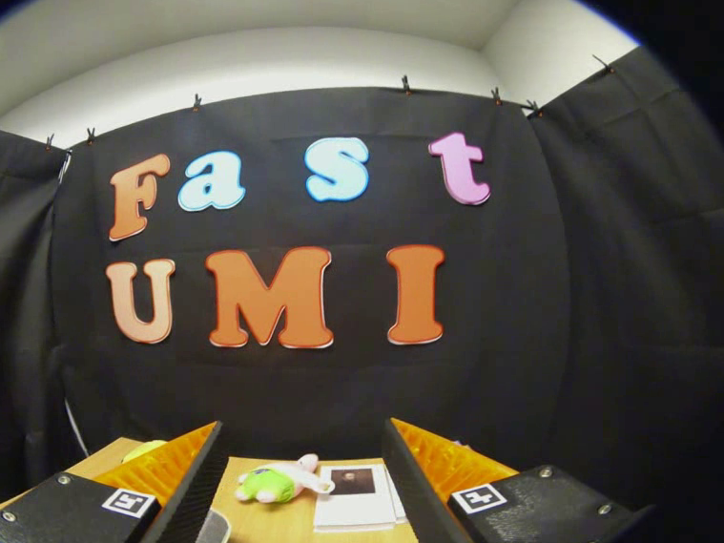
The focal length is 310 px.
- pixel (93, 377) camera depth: 29 inches
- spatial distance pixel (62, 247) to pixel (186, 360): 29 inches
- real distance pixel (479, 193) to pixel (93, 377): 58 inches
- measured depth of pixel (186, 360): 30 inches
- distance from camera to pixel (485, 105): 38 inches
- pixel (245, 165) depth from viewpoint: 34 inches
